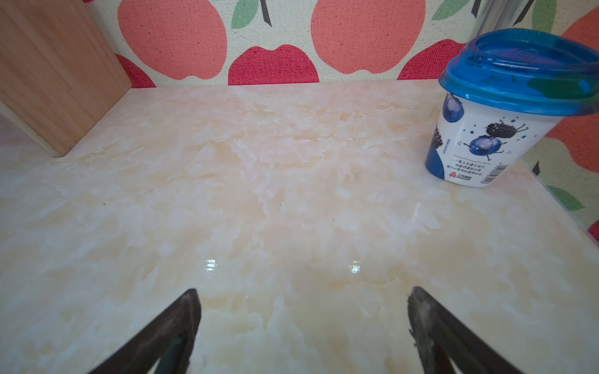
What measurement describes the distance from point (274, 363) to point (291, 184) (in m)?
0.146

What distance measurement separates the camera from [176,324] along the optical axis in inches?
3.15

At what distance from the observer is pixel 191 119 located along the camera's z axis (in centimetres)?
33.1

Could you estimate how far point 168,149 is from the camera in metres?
0.286

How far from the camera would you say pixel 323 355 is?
0.145m

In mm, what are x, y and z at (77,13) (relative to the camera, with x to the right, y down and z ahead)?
(-330, -240, 313)

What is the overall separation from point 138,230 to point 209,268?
0.089m

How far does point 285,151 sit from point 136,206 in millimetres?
172

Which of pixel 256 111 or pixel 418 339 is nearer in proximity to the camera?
pixel 418 339

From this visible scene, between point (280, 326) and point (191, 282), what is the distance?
0.262ft

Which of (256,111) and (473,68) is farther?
(256,111)

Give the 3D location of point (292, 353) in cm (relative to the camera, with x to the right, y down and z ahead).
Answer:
(-0.4, 10.2, 14.6)

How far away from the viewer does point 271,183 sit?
241 mm

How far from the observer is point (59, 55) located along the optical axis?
0.288 metres

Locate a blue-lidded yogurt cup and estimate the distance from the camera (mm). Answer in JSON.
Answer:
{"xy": [492, 126], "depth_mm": 170}

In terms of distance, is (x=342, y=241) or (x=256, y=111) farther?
(x=256, y=111)

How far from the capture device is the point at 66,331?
0.161 meters

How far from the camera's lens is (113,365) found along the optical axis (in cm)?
6.4
